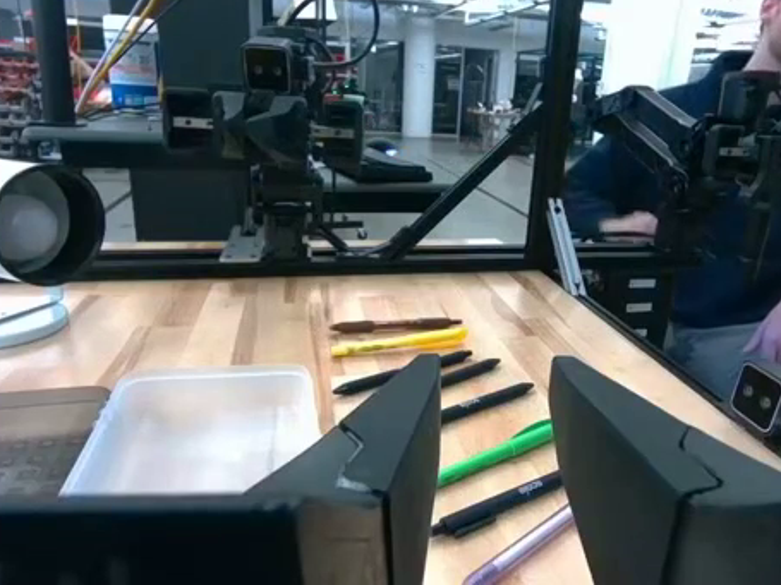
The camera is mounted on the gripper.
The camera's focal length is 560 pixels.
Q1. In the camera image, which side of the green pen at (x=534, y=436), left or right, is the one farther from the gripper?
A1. right

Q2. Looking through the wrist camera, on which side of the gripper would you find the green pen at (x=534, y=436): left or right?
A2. right

